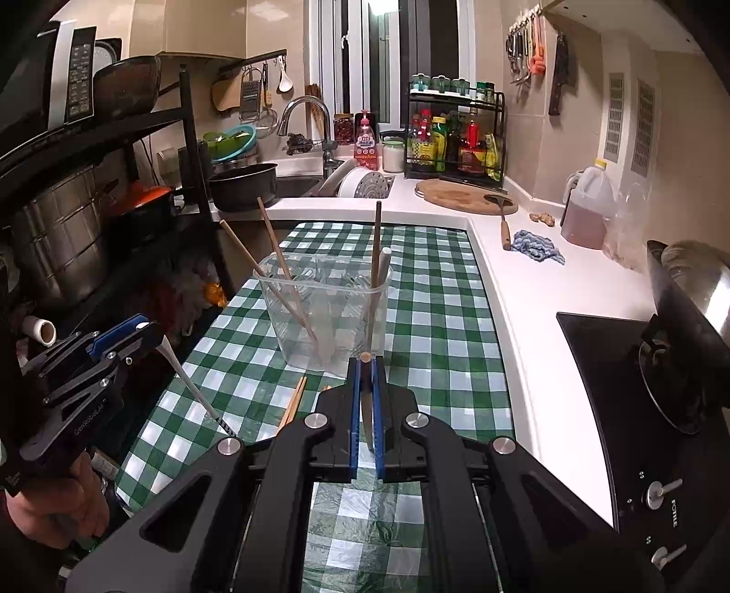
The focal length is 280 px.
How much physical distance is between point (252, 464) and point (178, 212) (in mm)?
1091

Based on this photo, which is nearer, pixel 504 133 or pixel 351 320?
pixel 351 320

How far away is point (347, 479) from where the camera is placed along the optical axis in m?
0.066

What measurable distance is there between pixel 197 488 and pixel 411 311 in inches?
17.40

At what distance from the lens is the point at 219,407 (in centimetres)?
32.2

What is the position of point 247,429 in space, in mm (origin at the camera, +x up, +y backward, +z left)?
(-163, -300, 146)

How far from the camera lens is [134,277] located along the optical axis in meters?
0.555

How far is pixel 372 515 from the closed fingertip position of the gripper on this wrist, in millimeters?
206

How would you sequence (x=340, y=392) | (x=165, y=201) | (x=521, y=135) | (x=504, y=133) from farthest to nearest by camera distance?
1. (x=504, y=133)
2. (x=521, y=135)
3. (x=165, y=201)
4. (x=340, y=392)

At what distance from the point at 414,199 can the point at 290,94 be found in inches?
33.23

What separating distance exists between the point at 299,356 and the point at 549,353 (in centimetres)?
34.5

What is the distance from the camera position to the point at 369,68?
992 millimetres

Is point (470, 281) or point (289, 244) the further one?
point (289, 244)

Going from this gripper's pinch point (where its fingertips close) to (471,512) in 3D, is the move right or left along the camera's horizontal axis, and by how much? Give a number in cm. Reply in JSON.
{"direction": "right", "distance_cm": 2.2}

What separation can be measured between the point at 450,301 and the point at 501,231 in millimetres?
258

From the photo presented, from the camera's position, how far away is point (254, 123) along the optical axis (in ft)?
3.684

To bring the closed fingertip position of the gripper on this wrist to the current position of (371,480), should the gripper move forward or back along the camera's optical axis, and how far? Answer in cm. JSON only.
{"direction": "forward", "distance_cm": 12.6}

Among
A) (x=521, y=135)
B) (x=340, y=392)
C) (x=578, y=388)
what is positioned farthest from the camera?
(x=521, y=135)

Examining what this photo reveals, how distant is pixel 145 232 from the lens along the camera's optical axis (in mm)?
617

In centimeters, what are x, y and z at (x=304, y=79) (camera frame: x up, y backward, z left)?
(101.3, -98.2, 28.0)

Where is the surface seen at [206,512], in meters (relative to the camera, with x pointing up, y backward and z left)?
(-0.048, -0.042, 0.036)

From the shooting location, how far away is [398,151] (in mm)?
1072

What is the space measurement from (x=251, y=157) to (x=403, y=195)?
79.5 centimetres

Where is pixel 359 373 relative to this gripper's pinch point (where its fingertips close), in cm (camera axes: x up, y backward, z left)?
(0.6, 1.7, 0.3)

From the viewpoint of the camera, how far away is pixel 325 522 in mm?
215

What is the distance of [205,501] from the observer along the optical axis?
0.045 metres

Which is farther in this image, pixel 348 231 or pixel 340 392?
pixel 348 231
